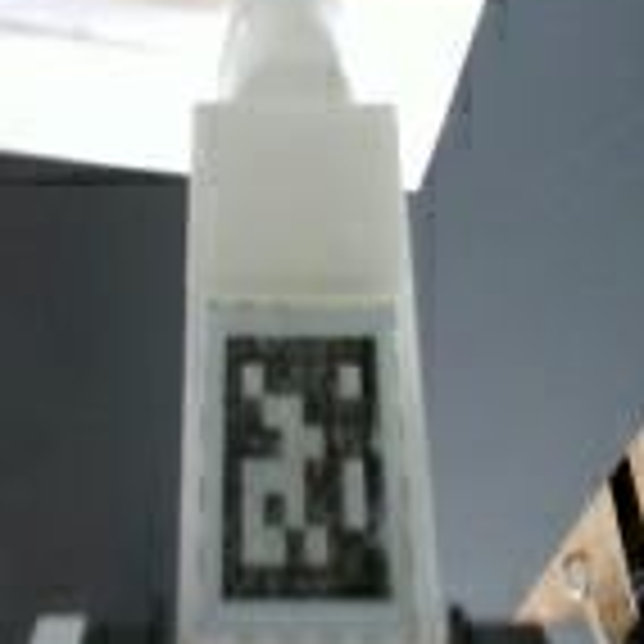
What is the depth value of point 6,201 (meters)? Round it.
Around 0.20 meters.

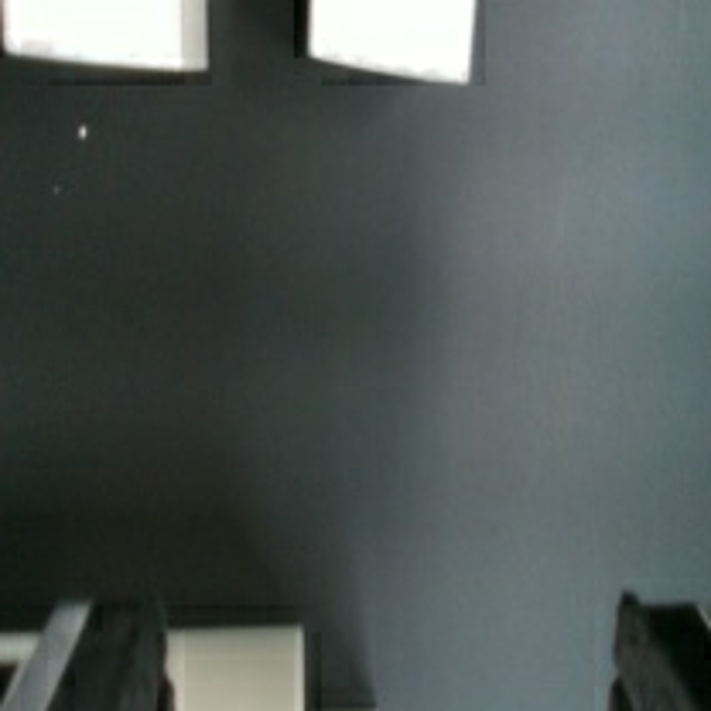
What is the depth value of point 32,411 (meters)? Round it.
Around 0.14 meters.

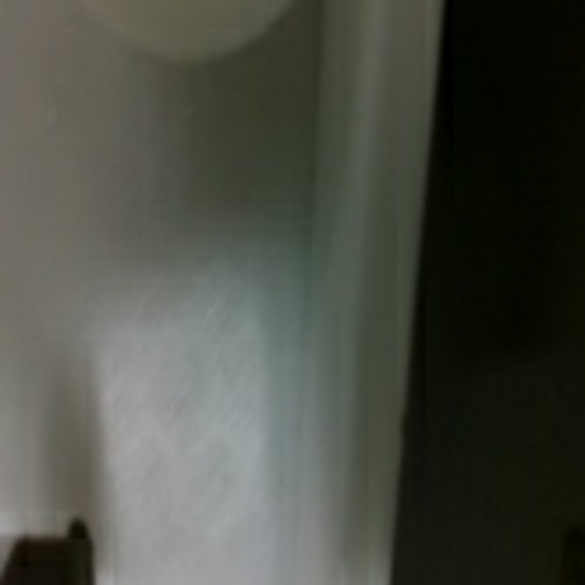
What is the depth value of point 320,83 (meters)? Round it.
Around 0.07 meters.

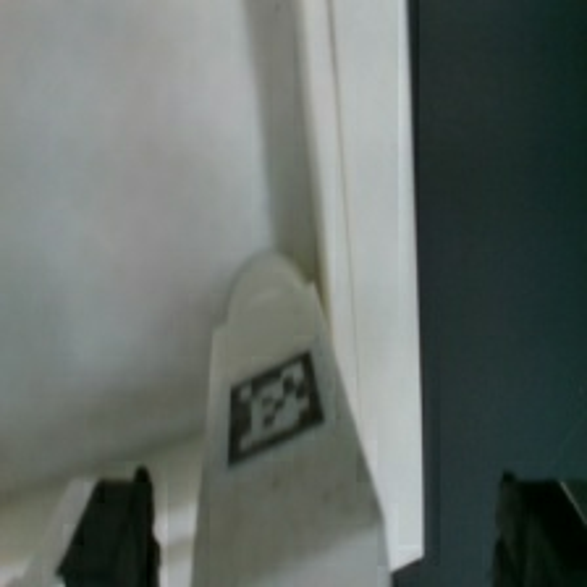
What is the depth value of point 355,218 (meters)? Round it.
Around 0.12 meters.

